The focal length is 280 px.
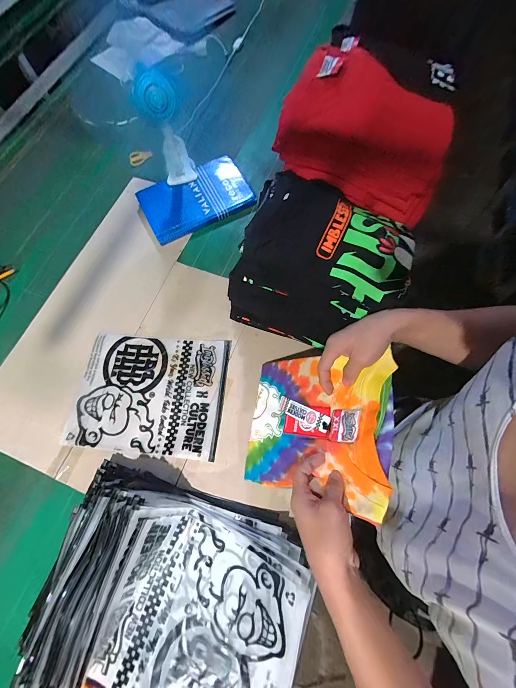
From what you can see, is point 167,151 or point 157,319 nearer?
point 157,319

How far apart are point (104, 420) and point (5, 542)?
0.293 meters

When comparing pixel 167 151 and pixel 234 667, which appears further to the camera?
pixel 167 151

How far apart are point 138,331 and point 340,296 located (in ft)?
1.500

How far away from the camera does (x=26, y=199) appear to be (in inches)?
33.95

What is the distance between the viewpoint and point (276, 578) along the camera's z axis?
1.392ft

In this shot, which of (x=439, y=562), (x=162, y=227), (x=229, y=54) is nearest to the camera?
(x=439, y=562)

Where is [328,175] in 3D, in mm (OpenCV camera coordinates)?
(129, -307, 512)

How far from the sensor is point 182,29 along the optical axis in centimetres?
103.2

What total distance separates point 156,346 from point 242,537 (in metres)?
0.410

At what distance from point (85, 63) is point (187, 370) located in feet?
4.055

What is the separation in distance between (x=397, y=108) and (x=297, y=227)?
0.277m

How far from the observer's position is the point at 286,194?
459 millimetres

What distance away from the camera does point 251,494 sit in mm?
527

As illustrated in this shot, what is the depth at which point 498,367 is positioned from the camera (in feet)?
0.925

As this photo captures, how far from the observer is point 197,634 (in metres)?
0.434

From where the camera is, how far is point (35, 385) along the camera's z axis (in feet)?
2.111

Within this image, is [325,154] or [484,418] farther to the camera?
[325,154]

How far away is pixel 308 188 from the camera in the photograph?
50.1 cm

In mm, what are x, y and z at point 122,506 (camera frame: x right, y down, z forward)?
(-206, 248, 429)

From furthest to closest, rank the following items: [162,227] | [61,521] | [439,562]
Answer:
[162,227] > [61,521] > [439,562]

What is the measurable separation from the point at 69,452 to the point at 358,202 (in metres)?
0.751

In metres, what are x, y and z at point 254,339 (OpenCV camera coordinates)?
(-0.009, -0.010, 0.628)
